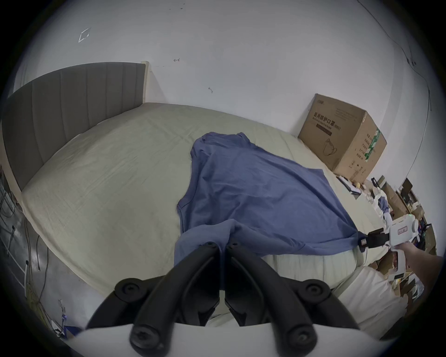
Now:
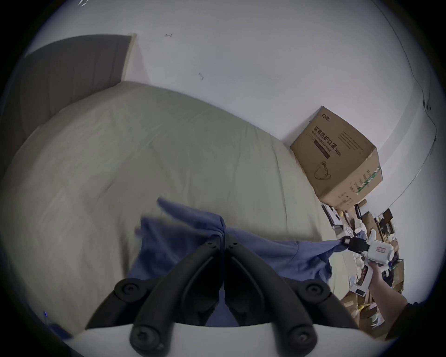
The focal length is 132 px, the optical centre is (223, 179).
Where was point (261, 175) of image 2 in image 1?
[275, 151]
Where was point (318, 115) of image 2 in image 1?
[315, 102]
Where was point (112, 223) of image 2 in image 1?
[172, 173]
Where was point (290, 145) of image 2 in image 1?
[297, 135]
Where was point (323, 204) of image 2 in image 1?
[337, 176]
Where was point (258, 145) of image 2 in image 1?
[268, 135]
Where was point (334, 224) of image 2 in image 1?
[352, 190]
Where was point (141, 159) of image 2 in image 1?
[185, 142]
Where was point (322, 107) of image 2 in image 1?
[316, 94]
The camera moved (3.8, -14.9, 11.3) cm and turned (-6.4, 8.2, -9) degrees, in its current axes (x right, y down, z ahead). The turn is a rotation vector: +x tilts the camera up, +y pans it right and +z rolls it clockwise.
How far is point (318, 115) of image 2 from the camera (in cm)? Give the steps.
In image 1: (315, 102)
Lens distortion: too large to triangulate
Depth ~ 81.9 cm
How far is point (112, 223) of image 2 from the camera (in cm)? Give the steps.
In image 1: (172, 173)
Lens distortion: too large to triangulate
Depth ~ 17.4 cm
